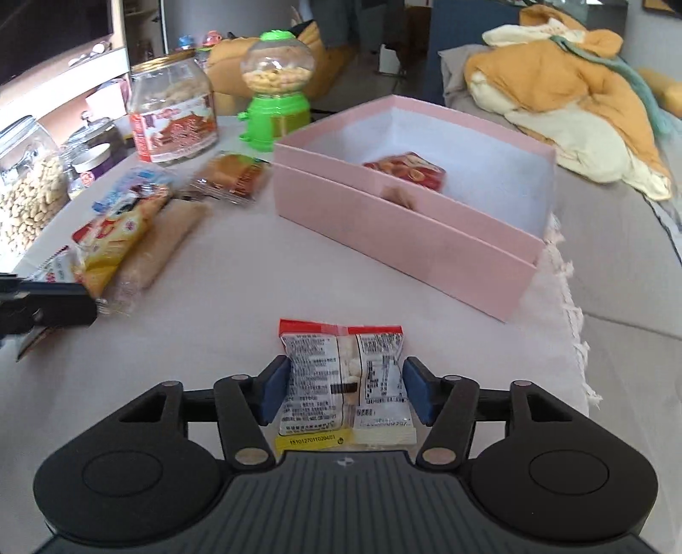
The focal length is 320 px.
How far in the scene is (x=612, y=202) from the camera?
0.47 m

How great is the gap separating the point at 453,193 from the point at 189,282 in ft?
0.81

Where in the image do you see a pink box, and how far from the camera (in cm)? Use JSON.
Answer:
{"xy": [409, 238], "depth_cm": 19.6}

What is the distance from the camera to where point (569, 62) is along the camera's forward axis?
57.9 centimetres

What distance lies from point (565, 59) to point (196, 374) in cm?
111.2

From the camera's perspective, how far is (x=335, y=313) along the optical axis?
195 millimetres

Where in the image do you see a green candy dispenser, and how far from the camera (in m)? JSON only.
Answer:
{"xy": [275, 89], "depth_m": 0.303}

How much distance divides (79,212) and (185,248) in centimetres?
20.6

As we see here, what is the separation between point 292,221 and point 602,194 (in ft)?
2.06

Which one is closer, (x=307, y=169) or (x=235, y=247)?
(x=307, y=169)

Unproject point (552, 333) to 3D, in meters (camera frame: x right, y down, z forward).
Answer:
(0.144, 0.032, 0.186)

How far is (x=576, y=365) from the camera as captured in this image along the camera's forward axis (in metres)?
0.17

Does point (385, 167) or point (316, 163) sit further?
point (385, 167)

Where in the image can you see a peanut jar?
[25, 191]

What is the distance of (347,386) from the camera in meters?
0.13

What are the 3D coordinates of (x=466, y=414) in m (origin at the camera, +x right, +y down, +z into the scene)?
(0.030, 0.032, 0.071)

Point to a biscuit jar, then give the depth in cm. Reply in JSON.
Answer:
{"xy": [172, 115], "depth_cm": 29.2}

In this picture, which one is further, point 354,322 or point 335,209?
point 335,209

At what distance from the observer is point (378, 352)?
5.63 inches

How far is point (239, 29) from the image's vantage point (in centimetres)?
253.9

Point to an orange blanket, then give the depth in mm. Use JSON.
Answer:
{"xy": [567, 93], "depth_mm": 574}

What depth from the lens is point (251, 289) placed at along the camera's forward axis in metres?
0.20
